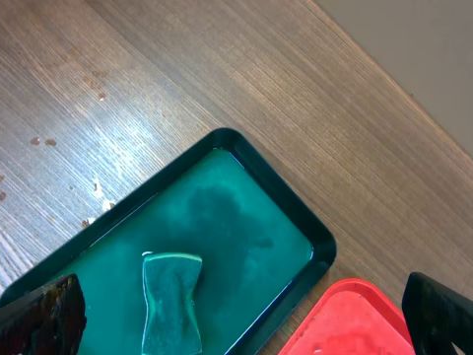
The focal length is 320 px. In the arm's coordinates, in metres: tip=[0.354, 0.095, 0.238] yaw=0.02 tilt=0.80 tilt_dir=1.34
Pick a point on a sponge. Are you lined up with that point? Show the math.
Sponge: at (170, 267)
Spot straight below the gripper: (186, 285)
Error right in the image ≈ -0.015 m
Error up in the image ≈ 0.016 m
Image right, in the arm's axes = (cos(yaw), sin(yaw)) = (cos(0.02), sin(0.02)) = (1.000, 0.020)
Image up, in the arm's axes = (-sin(yaw), cos(yaw)) = (-0.020, 1.000)
Move = error right × image right + error up × image up = -0.015 × (1.000, 0.020) + 0.016 × (-0.020, 1.000) = (-0.015, 0.016) m
Goal = tip + move = (0.354, 0.095) + (-0.015, 0.016) = (0.339, 0.111) m
Distance to move = √((-0.015)² + 0.016²) = 0.022 m
Lined up (within 0.02 m)? 0.022 ≥ 0.02, so no
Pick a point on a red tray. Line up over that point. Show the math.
Red tray: at (353, 324)
Spot straight below the gripper: (186, 285)
Error right in the image ≈ 0.188 m
Error up in the image ≈ -0.042 m
Image right, in the arm's axes = (cos(yaw), sin(yaw)) = (cos(0.02), sin(0.02)) = (1.000, 0.020)
Image up, in the arm's axes = (-sin(yaw), cos(yaw)) = (-0.020, 1.000)
Move = error right × image right + error up × image up = 0.188 × (1.000, 0.020) + (-0.042) × (-0.020, 1.000) = (0.189, -0.038) m
Goal = tip + move = (0.354, 0.095) + (0.189, -0.038) = (0.543, 0.057) m
Distance to move = √(0.189² + (-0.038)²) = 0.193 m
Already lined up (within 0.02 m)? 0.193 ≥ 0.02, so no
